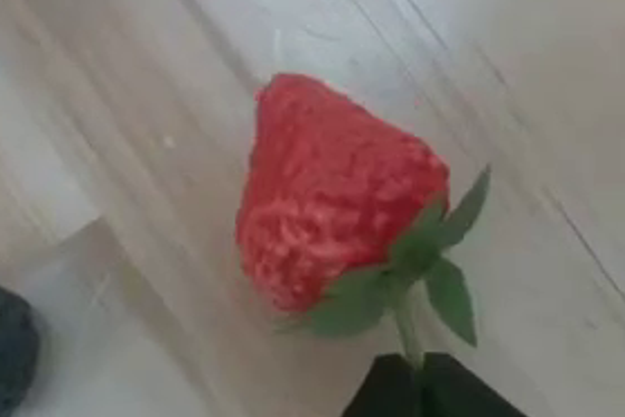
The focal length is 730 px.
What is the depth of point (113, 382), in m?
0.12
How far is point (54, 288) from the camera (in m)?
0.12
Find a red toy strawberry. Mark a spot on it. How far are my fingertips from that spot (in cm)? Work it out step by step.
Where the fingertips would meet: pixel (415, 382), depth ~ 10.9 cm
Red toy strawberry: pixel (350, 229), depth ~ 10.5 cm
Ahead = object depth - fingertip depth = 10.5 - 10.9 = -0.4 cm
Right of the fingertips ~ -1.0 cm
Down from the fingertips ~ -2.3 cm
Total distance = sqrt(ahead**2 + right**2 + down**2) = sqrt((-0.4)**2 + (-1.0)**2 + (-2.3)**2) = 2.5 cm
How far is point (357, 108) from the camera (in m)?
0.12
